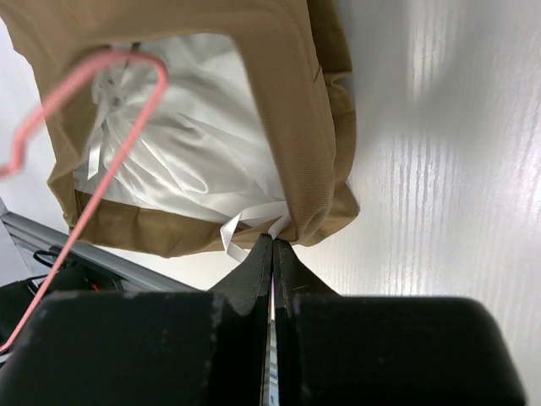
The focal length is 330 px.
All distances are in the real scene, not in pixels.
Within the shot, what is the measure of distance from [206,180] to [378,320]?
21.4cm

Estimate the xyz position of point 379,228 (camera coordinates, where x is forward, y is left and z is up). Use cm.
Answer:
(24.3, -7.7, -2.7)

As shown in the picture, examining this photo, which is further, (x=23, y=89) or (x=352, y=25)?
(x=23, y=89)

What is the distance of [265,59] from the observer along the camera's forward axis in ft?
0.507

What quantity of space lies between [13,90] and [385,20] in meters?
0.444

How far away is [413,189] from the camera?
0.714ft

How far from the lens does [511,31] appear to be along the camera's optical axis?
16.1cm

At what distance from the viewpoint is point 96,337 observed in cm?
3.9

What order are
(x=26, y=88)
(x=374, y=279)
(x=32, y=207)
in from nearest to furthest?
1. (x=374, y=279)
2. (x=26, y=88)
3. (x=32, y=207)

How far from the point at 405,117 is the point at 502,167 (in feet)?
0.199

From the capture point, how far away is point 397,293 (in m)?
0.259

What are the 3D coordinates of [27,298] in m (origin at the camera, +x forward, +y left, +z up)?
(0.467, 0.354, -0.155)

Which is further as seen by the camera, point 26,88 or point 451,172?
point 26,88

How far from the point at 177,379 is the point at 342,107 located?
0.619 ft

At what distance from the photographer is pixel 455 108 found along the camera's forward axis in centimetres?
18.7

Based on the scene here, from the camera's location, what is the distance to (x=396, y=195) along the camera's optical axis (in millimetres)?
226

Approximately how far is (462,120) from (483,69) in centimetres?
2.7

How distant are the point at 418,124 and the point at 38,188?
537 mm

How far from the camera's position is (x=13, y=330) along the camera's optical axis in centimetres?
44.7

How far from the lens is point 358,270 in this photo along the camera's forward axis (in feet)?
0.882

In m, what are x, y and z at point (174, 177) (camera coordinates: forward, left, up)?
(0.246, 0.073, 0.011)

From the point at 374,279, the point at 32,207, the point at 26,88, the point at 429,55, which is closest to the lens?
the point at 429,55
